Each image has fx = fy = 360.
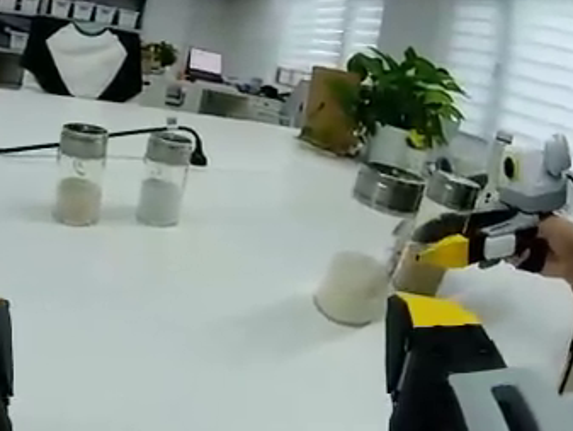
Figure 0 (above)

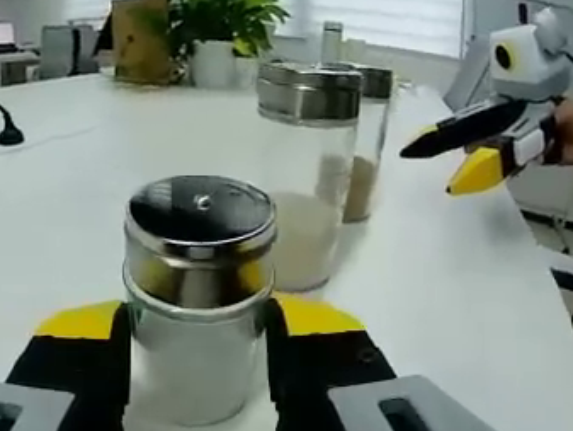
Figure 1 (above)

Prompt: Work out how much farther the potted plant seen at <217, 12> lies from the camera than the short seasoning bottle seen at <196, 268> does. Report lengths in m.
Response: Depth difference is 0.71 m.

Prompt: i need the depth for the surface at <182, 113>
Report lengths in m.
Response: Maybe 0.60 m.

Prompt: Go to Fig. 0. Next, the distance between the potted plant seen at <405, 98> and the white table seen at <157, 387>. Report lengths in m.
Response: About 0.93 m apart.

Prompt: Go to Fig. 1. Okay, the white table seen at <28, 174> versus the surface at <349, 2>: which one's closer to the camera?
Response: That would be the white table seen at <28, 174>.

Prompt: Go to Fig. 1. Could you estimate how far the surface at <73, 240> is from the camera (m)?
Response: Around 0.21 m.

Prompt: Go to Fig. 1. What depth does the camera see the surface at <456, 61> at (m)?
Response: Around 1.99 m.

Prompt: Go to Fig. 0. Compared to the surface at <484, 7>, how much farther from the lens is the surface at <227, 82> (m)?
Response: I'd say 1.40 m.

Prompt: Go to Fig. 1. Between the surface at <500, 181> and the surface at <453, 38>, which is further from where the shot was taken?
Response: The more distant is the surface at <453, 38>.

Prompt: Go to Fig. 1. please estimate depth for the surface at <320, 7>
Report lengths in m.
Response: Approximately 2.15 m.

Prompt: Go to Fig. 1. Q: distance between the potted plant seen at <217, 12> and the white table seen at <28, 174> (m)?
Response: Straight line: 0.71 m.

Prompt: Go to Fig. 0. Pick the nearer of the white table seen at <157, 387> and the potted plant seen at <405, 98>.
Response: That's the white table.

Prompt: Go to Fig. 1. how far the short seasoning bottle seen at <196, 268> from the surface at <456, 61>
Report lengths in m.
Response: About 2.41 m apart.

